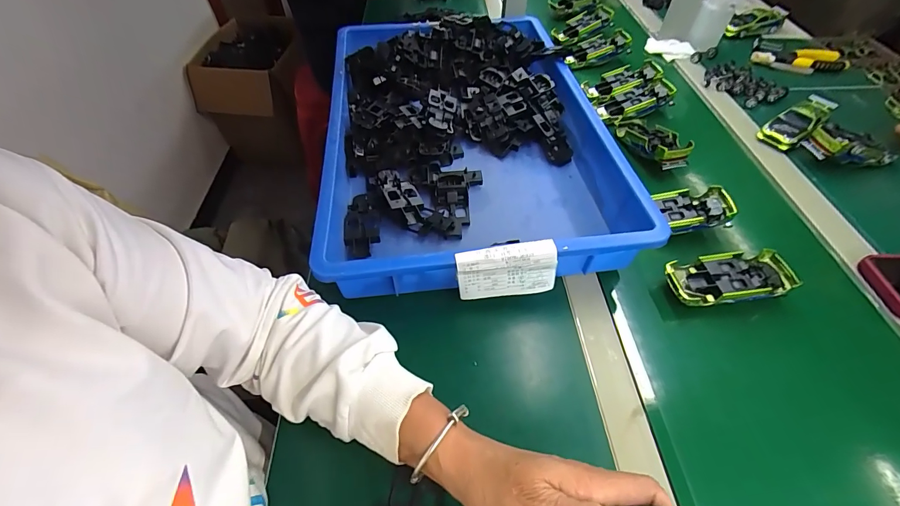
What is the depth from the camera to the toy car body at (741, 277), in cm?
43.6
